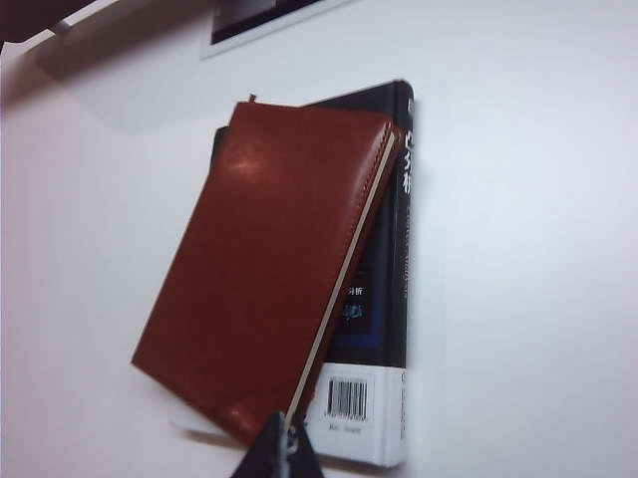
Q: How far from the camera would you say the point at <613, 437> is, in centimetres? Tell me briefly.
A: I'd say 22.1 centimetres.
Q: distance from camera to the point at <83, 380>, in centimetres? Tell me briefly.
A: Around 42.9 centimetres.
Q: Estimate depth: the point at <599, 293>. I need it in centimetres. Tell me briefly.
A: Depth: 24.0 centimetres.
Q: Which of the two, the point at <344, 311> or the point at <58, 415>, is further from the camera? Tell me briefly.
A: Probably the point at <58, 415>.
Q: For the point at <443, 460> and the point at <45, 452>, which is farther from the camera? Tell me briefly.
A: The point at <45, 452> is further.
